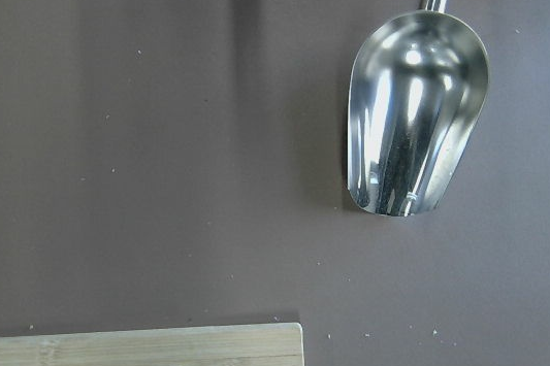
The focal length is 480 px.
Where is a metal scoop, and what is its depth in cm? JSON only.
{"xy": [421, 71], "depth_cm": 35.0}
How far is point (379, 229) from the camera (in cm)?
37.1
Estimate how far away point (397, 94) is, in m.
0.352
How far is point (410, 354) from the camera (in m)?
0.365
